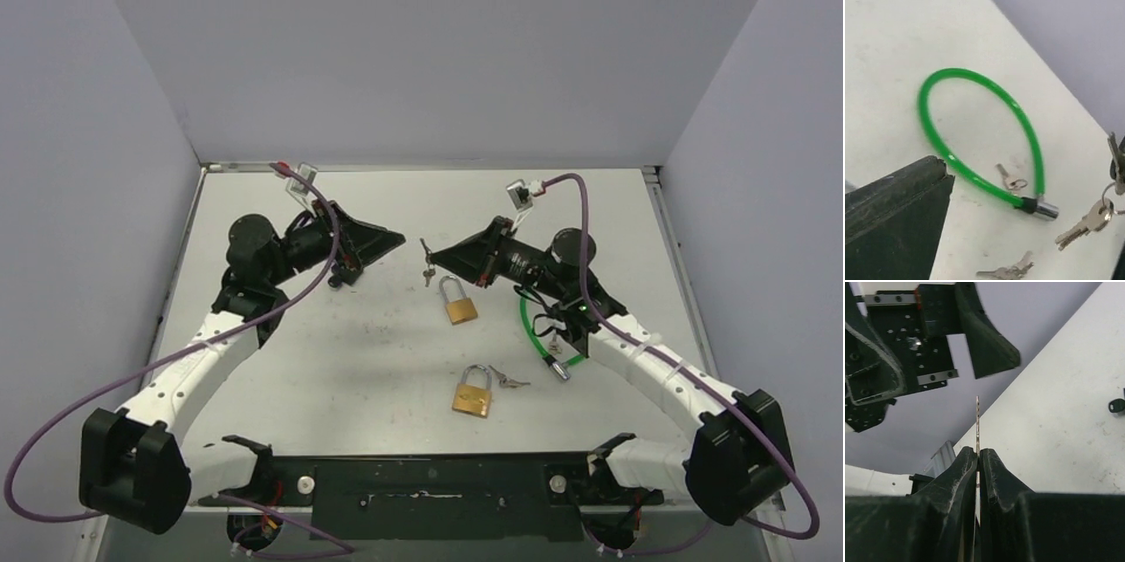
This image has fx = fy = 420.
> Find the depth of the small key at pixel (1010, 178).
1: 59.5 centimeters
2: 31.0 centimeters
1
> Depth check: which is nearer the camera, the spot at pixel (979, 279) or the spot at pixel (1084, 27)?
1: the spot at pixel (1084, 27)
2: the spot at pixel (979, 279)
2
> Roughly how far is the spot at pixel (979, 279) from the small key at pixel (1010, 178) in the actual scene?
1: 65.8 centimeters
2: 15.2 centimeters
3: 31.6 centimeters
2
